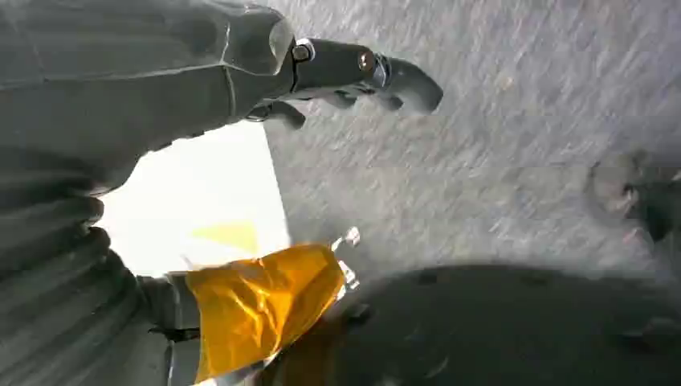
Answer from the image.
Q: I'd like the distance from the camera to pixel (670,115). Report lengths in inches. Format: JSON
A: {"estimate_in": 15.1}
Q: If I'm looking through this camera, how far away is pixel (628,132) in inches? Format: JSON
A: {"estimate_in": 16.3}
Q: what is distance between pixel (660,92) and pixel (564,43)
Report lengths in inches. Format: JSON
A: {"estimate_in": 4.6}
